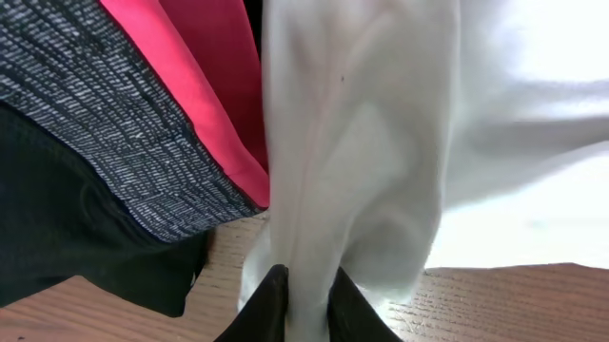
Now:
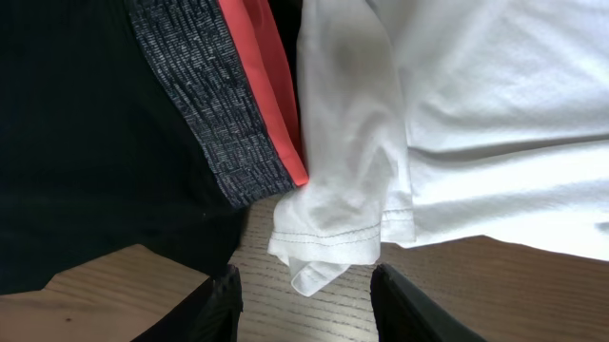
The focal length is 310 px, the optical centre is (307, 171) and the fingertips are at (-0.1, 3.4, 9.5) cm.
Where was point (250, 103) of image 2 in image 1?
[148, 84]
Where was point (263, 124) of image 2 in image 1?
[184, 121]
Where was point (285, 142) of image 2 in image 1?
[232, 150]
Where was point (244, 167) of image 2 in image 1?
[167, 192]
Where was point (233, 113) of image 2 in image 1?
[121, 104]
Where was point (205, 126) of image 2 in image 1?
[77, 129]
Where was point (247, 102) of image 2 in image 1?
[141, 82]
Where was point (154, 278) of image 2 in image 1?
[109, 297]
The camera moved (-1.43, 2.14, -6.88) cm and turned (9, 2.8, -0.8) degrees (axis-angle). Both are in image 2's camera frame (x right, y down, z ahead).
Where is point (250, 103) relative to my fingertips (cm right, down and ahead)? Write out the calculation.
Match in image 1: (148, 84)
Lens distortion: small
Corrected for the turn = (148, 84) rotated by (-9, -2.8, 0.8) degrees = (135, 131)
Disparity in x = 135 - 250 = -115 px
Pixels from centre = 135 - 307 = -172 px
Depth = (focal length * move right - pixels from centre * move ahead) / disparity = (310 * (-1.43) - (-172) * (-6.88)) / (-115) = (-443.3 - 1183.36) / (-115) = -1626.66 / (-115) = 14.1 cm
Right of the camera = (x - centre x) * depth / focal length = (250 - 307) * 14.1 / 310 = -2.6 cm
Down from the camera = (y - centre y) * depth / focal length = (103 - 171) * 14.1 / 310 = -3.1 cm
From the fingertips = (right, down, depth) - fingertips = (-2.6, -3.1, 14.1) - (-0.1, 3.4, 9.5) = (-2.5, -6.5, 4.6) cm
Between the fingers? no
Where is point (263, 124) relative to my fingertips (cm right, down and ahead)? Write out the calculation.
Match in image 1: (184, 121)
Lens distortion: small
Corrected for the turn = (184, 121) rotated by (-9, -2.8, 0.8) degrees = (168, 168)
Disparity in x = 168 - 263 = -95 px
Pixels from centre = 168 - 307 = -139 px
Depth = (focal length * move right - pixels from centre * move ahead) / disparity = (310 * (-1.43) - (-139) * (-6.88)) / (-95) = (-443.3 - 956.32) / (-95) = -1399.62 / (-95) = 14.7 cm
Right of the camera = (x - centre x) * depth / focal length = (263 - 307) * 14.7 / 310 = -2.1 cm
Down from the camera = (y - centre y) * depth / focal length = (124 - 171) * 14.7 / 310 = -2.2 cm
From the fingertips = (right, down, depth) - fingertips = (-2.1, -2.2, 14.7) - (-0.1, 3.4, 9.5) = (-2.0, -5.6, 5.2) cm
Between the fingers? no
